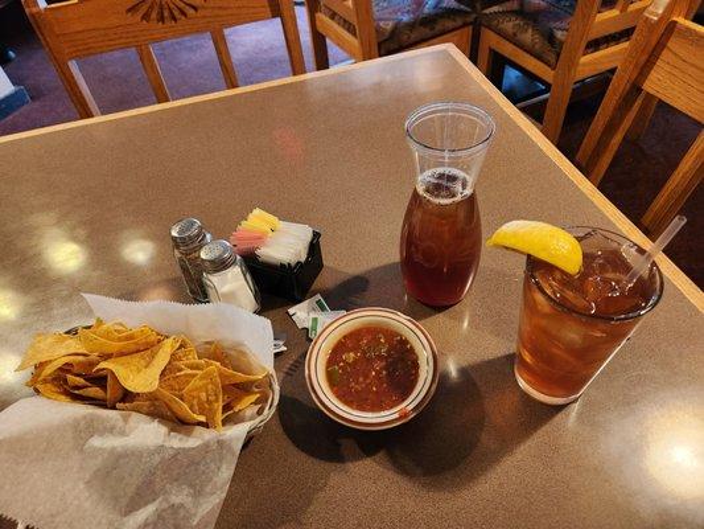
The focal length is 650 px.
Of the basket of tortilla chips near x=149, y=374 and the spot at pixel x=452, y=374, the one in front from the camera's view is the basket of tortilla chips near x=149, y=374.
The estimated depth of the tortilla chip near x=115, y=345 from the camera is 54 cm.
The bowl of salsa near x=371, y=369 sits 60 cm from the camera.
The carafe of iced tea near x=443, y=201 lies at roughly 61 cm from the camera.
